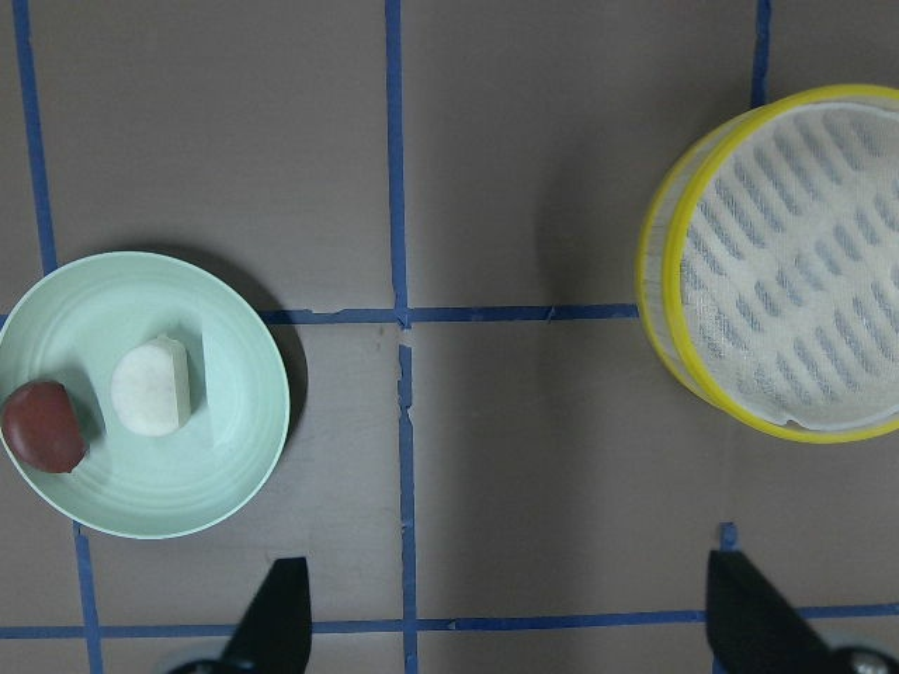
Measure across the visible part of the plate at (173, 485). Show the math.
Real size ≈ 19.9 cm
Edges: (144, 253), (144, 538)
Size in pixels = 538 − 253 = 285 px
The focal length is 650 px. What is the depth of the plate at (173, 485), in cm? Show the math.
Distance from the camera = focal length × real size / size in pixels = 650 × 19.9 / 285 = 45.4 cm
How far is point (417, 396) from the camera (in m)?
0.472
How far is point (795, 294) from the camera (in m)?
0.435
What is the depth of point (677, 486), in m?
0.488
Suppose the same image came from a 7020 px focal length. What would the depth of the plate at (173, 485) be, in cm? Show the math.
Distance from the camera = focal length × real size / size in pixels = 7020 × 19.9 / 285 = 490.2 cm
